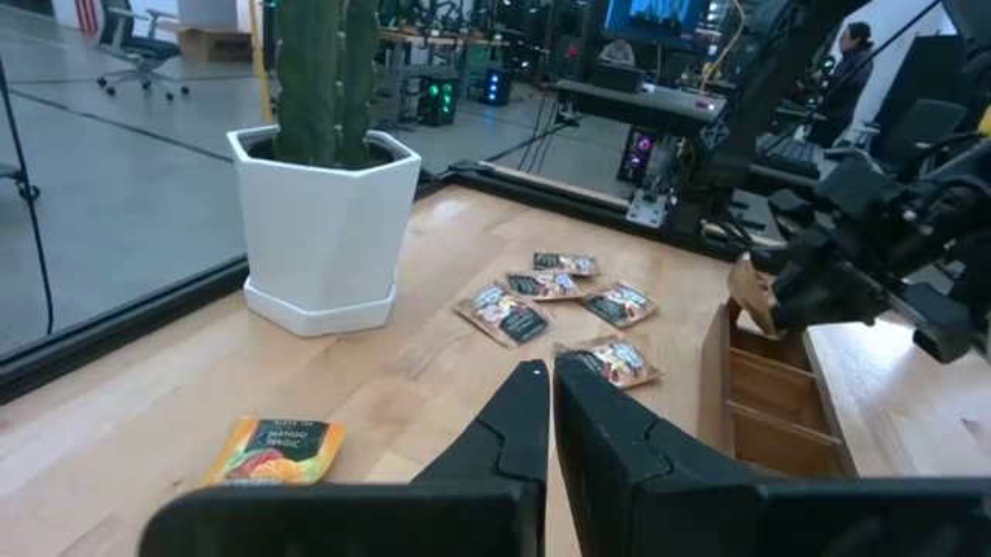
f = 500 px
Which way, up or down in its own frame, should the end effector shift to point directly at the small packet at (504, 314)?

down

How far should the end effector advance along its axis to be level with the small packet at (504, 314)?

roughly 13.4in

